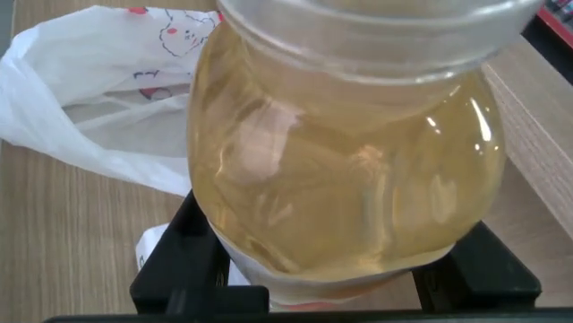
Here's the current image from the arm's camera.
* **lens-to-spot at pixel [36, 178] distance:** 25.9cm
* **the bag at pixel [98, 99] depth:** 32.6cm
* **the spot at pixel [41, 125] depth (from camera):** 24.6cm
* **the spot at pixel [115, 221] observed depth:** 27.1cm
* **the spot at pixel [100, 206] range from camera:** 27.2cm
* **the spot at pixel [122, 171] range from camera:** 26.5cm
